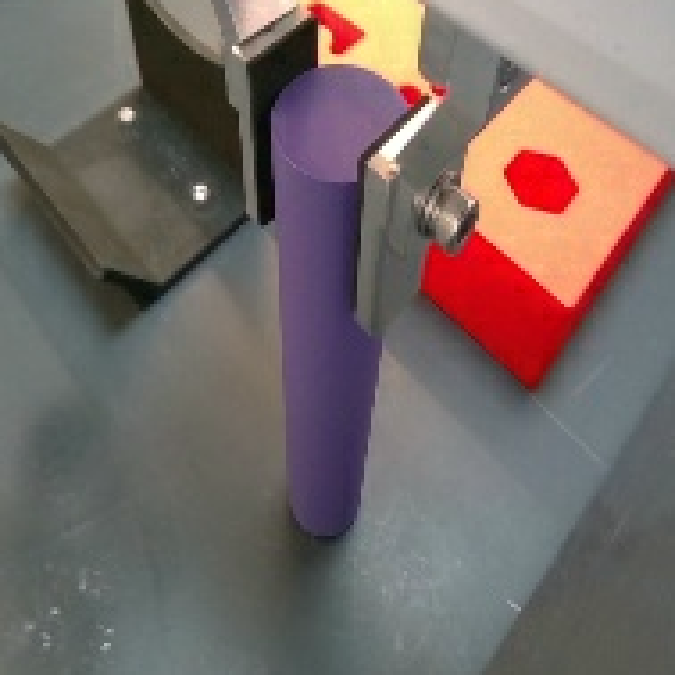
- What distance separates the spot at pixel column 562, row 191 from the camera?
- About 27.2cm.
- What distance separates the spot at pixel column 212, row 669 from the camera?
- About 21.2cm.
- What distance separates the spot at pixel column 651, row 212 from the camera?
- About 32.3cm.
